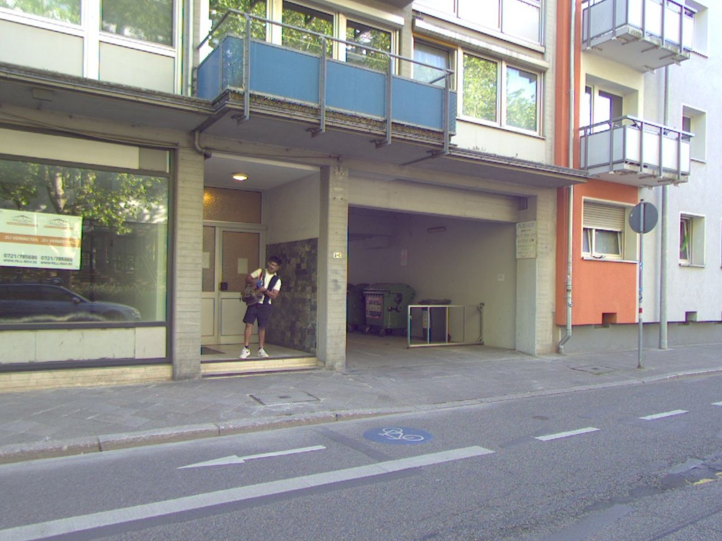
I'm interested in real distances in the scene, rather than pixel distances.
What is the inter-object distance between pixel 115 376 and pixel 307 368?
9.71 feet

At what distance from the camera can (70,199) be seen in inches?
427

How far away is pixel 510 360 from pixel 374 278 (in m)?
7.26

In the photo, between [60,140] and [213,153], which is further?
[213,153]

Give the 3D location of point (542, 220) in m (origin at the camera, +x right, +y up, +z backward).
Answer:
(3.97, 1.04, -12.54)

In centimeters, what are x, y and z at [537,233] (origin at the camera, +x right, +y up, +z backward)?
(385, 76, -1247)

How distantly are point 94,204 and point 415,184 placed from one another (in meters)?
6.77

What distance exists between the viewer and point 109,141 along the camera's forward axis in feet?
24.9

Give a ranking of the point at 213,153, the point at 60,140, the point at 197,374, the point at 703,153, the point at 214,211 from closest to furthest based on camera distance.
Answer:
the point at 60,140 < the point at 197,374 < the point at 213,153 < the point at 214,211 < the point at 703,153

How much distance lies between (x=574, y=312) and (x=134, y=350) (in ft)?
31.3

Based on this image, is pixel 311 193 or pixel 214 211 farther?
pixel 214 211

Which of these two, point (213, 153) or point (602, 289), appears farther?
point (602, 289)

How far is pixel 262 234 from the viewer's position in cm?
1143

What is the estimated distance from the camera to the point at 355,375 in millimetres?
8798

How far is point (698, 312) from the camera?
1589 cm

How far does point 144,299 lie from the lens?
29.2 ft

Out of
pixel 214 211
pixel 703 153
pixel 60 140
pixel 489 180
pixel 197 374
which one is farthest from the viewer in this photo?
pixel 703 153

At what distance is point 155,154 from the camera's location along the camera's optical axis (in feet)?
26.1

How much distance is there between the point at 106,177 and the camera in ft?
27.4

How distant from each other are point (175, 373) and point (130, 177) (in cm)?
297

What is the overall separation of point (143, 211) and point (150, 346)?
2.40 meters

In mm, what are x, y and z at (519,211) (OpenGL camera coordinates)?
(3509, 1253, -12681)

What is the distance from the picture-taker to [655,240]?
48.1ft
